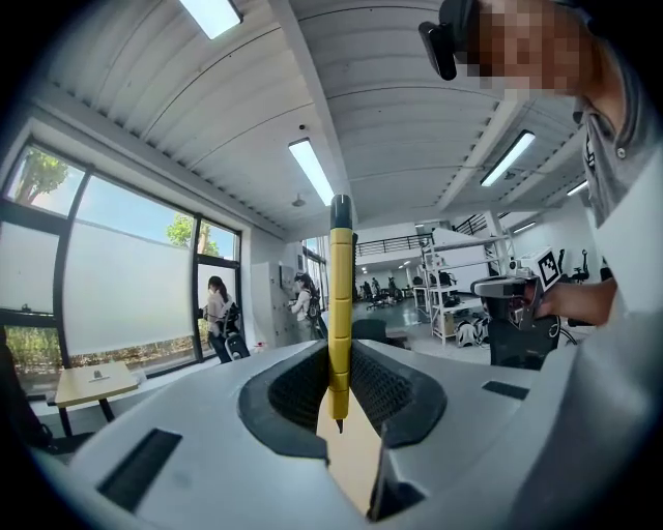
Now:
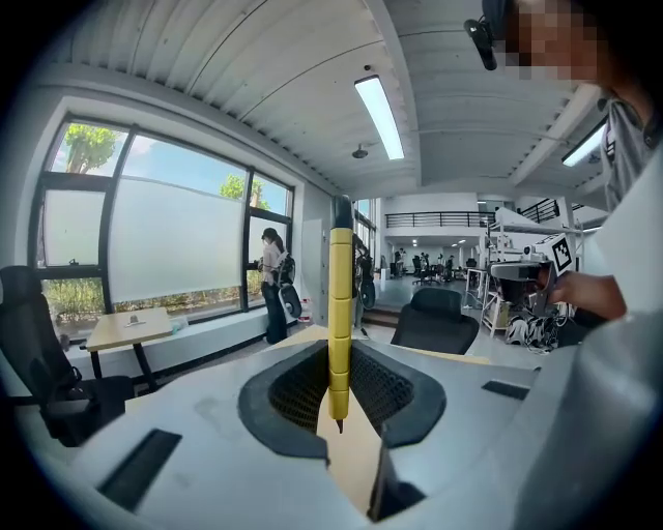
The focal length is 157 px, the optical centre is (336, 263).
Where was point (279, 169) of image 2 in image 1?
[225, 215]
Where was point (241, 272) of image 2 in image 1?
[192, 321]
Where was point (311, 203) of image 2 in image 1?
[258, 246]
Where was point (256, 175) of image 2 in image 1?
[203, 221]
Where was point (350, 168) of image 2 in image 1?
[292, 212]
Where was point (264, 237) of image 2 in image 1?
[210, 285]
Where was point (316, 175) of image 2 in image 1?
[262, 219]
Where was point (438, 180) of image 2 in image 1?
[373, 216]
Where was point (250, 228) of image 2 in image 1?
[198, 275]
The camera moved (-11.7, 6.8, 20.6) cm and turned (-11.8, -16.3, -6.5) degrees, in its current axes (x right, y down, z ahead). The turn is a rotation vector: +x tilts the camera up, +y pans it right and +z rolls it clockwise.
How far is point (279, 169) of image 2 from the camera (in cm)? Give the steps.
In image 1: (225, 215)
Lens distortion: too large to triangulate
Depth ≈ 221.0 cm
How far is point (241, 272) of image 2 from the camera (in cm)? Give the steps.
In image 1: (192, 321)
Lens distortion: too large to triangulate
Depth ≈ 209.7 cm
